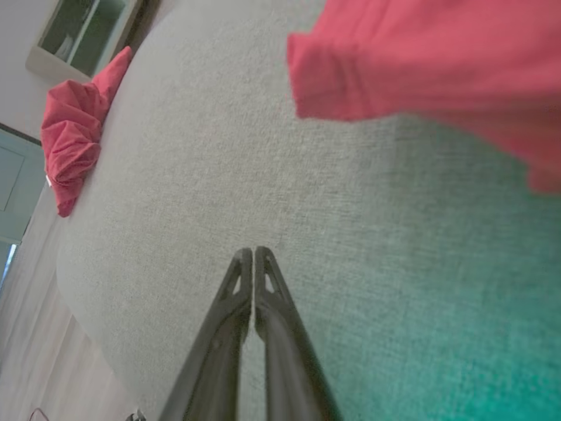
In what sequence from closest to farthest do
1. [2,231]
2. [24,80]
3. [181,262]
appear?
[181,262] < [24,80] < [2,231]

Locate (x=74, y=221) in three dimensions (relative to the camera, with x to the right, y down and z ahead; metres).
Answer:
(-0.298, 0.015, 0.386)

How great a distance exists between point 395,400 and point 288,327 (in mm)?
53

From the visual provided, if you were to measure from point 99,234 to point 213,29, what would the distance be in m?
0.24

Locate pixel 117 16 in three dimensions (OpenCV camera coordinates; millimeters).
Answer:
(-1040, -1242, 1799)

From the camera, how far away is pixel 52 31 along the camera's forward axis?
1.58 meters

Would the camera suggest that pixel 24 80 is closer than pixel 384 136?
No

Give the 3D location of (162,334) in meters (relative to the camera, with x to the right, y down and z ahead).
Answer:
(-0.079, 0.083, 0.179)

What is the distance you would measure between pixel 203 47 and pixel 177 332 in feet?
0.77

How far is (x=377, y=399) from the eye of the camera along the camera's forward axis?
92 millimetres

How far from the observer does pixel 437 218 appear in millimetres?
96

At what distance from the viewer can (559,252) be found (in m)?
0.08

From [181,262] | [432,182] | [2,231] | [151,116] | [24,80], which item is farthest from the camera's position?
[2,231]

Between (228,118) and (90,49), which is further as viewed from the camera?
(90,49)

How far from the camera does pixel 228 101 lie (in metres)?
0.20

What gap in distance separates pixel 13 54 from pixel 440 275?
8.183 ft

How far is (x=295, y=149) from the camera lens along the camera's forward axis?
0.14 meters

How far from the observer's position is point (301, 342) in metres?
0.06

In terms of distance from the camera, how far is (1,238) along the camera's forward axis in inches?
102.40

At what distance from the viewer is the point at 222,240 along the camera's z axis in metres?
0.16

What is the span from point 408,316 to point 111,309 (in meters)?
0.25

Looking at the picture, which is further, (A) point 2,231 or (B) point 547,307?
(A) point 2,231

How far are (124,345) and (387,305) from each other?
0.21 meters
